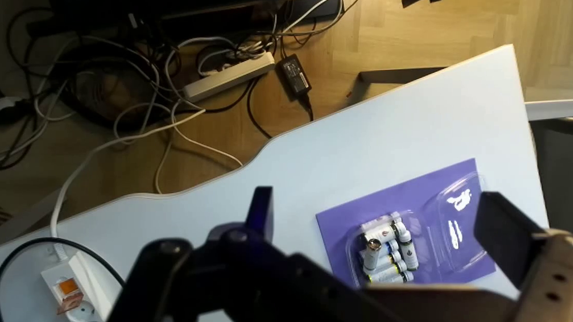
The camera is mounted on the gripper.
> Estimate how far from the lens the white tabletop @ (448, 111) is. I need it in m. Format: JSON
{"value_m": 0.685}
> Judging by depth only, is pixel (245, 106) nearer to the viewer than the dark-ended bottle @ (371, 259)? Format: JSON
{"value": false}
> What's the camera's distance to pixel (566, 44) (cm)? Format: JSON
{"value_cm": 150.7}
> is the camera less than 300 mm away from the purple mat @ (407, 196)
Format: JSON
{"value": false}
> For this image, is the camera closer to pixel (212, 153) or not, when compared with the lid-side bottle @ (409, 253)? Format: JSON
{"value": false}
